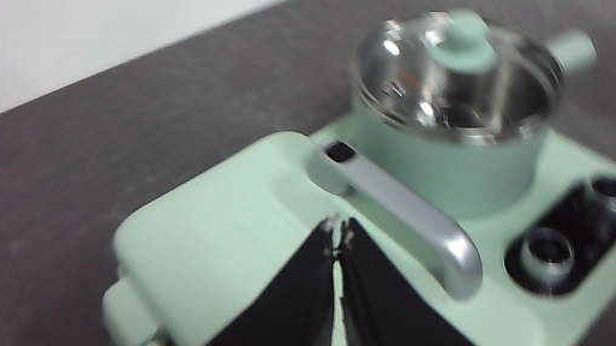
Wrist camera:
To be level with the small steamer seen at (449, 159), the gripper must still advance 23.2 cm.
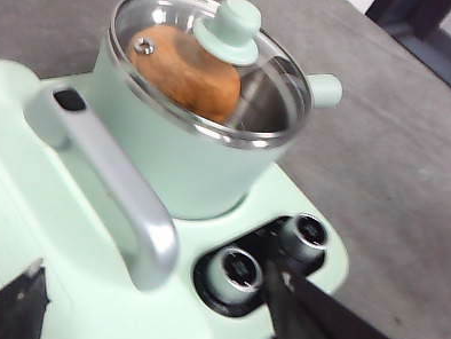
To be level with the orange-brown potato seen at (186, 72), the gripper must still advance 26.0 cm.
